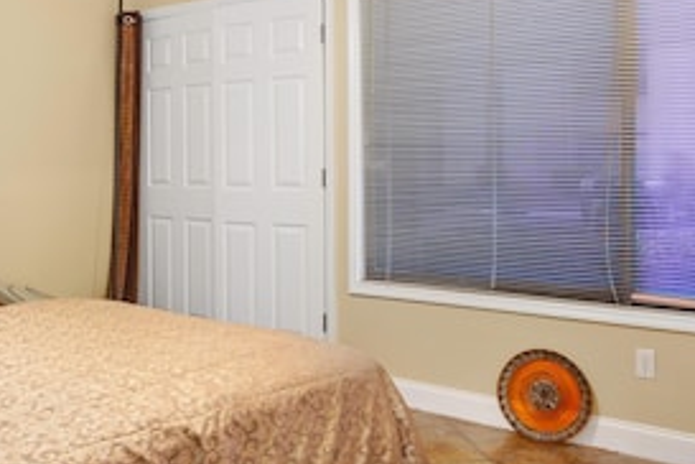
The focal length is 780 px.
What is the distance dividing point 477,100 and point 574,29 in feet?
1.70

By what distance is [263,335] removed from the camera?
104 inches

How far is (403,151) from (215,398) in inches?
87.2

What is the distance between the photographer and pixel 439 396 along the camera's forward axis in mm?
3929

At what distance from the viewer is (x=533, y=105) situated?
3.58 m

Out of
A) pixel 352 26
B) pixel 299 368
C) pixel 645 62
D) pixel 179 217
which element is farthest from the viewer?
pixel 179 217

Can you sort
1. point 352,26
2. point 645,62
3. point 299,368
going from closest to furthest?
1. point 299,368
2. point 645,62
3. point 352,26

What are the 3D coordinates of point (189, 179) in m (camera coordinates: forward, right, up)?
(4.61, -0.97, 0.32)

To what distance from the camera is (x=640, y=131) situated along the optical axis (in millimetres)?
3384

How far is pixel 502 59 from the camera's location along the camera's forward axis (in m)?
3.64

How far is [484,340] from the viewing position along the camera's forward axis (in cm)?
380

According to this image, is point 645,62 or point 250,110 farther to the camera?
point 250,110

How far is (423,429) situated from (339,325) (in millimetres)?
716

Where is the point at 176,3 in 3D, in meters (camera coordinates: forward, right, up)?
(4.54, -1.05, 1.40)

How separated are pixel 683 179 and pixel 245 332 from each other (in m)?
1.89

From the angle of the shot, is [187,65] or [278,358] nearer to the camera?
[278,358]

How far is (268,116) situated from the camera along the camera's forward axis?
4.27m

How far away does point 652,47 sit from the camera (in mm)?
3324

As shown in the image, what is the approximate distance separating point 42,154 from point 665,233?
321 centimetres

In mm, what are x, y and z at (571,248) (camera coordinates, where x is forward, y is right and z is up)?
(3574, 939, -51)

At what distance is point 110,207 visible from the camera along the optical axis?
188 inches

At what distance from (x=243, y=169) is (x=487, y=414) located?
70.2 inches
